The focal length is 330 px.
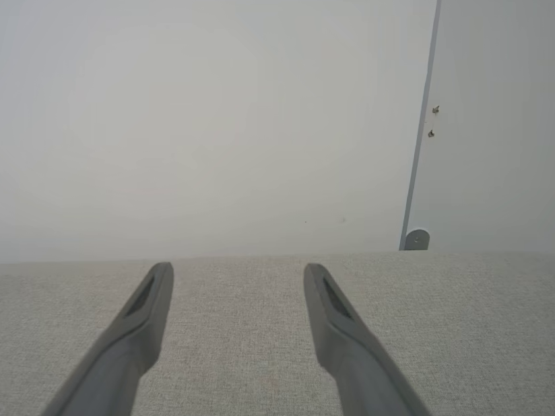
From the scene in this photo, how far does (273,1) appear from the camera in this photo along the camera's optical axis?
0.456 meters

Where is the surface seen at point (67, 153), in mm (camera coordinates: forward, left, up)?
(519, 351, 92)

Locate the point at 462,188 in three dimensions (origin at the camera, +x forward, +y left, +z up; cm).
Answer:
(63.4, -32.5, 3.5)

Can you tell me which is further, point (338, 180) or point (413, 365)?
point (338, 180)

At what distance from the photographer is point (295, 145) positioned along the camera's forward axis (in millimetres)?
534

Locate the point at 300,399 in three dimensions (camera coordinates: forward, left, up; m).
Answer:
(0.229, -0.015, -0.132)

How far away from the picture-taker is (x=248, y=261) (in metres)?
0.398

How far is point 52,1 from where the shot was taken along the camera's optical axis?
442mm

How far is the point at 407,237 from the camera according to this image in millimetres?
665

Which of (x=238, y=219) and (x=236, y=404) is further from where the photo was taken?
(x=238, y=219)

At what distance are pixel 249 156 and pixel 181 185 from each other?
0.411ft

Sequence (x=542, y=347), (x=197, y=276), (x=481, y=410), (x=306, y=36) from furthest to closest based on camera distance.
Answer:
1. (x=306, y=36)
2. (x=197, y=276)
3. (x=542, y=347)
4. (x=481, y=410)

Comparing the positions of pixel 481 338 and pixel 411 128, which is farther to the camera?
pixel 411 128

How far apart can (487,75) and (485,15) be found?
8.8 centimetres

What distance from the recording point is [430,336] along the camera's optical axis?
0.921ft

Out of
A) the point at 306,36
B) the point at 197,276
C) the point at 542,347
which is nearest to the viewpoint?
the point at 542,347

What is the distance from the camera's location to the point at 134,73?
48.1 centimetres

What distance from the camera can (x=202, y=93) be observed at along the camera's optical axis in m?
0.497

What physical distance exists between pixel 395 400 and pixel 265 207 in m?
0.507

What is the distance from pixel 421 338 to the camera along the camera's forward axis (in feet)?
0.915

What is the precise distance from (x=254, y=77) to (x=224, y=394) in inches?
16.45

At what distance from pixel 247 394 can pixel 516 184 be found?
2.041 feet

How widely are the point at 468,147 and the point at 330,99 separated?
0.269m
